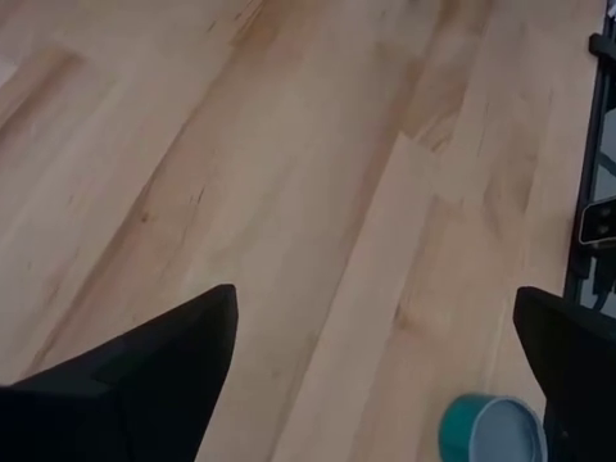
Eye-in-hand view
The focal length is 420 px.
Order point [394, 411] and point [392, 171] by distance to the camera: which is closest?

point [394, 411]

How far is point [261, 363] from me, looking through this camera?

25.6 cm

Tell me how far into the scene point [154, 359] sits, measured from the camera.

7.0 cm

Say the depth of point [71, 146].

25.4 cm

What is the distance between the camera and point [359, 372]?

27.3 cm

